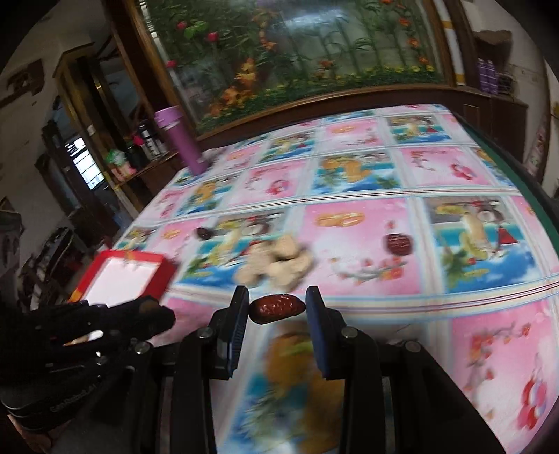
> Would getting the dark red date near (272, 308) to the beige chunk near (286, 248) involve moving it closer to the camera or farther from the camera?
farther
> Is the beige chunk narrow enough to fit between gripper fingers opened all the way to 32 mm?
yes
